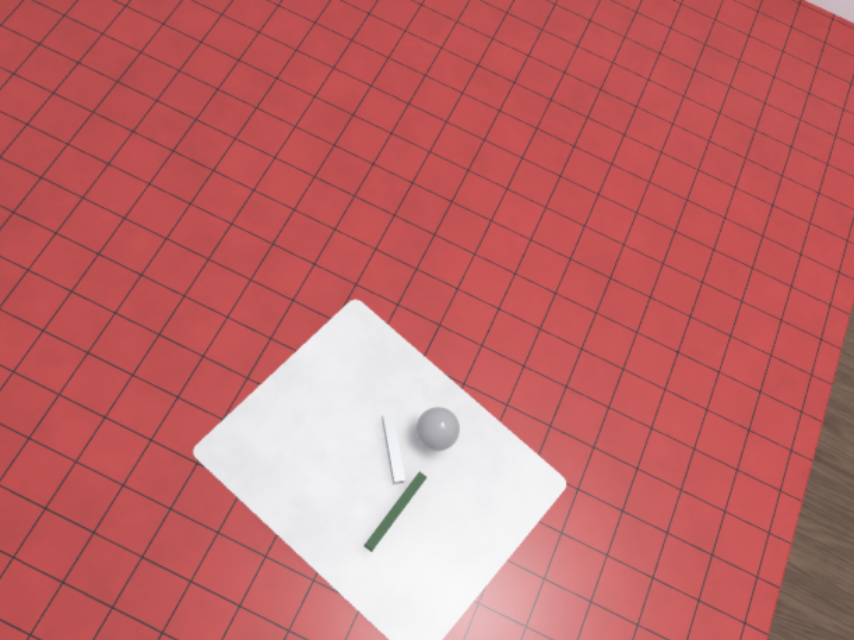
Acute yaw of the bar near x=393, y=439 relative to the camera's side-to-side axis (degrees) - 79 deg
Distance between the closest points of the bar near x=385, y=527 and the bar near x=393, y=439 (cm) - 0.6 centimeters
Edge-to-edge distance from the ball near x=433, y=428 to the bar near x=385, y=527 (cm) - 2.3 centimeters
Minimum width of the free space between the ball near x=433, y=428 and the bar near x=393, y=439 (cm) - 1.9 centimeters
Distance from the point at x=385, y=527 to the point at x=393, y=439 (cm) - 8.6 centimeters
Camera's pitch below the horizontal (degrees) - 62 deg
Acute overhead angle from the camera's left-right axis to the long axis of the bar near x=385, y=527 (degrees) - 55 deg
